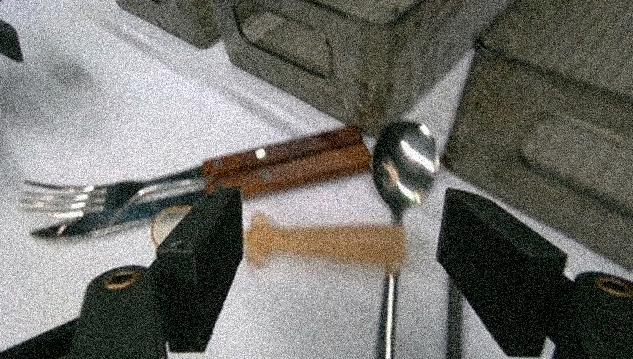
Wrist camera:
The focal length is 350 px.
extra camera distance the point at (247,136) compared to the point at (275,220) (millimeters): 40
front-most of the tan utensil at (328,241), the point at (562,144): tan utensil at (328,241)
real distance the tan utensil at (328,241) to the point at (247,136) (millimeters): 101
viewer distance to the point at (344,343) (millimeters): 153
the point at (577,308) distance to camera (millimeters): 61
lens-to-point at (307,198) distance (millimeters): 199
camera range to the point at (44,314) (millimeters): 174
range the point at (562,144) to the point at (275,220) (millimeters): 167
